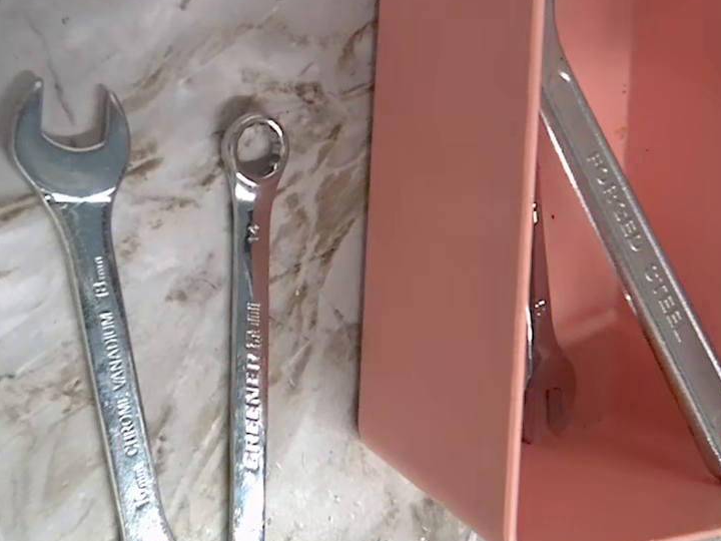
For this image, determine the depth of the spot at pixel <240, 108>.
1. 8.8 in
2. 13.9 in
1.
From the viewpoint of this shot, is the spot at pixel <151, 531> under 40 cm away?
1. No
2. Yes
2.
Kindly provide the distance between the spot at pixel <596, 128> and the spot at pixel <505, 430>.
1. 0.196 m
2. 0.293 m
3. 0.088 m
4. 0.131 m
4.
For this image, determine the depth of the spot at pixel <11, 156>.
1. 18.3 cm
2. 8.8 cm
1.
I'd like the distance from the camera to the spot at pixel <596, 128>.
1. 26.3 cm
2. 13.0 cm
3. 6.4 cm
1.
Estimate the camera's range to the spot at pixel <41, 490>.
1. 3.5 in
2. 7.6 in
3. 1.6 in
2.
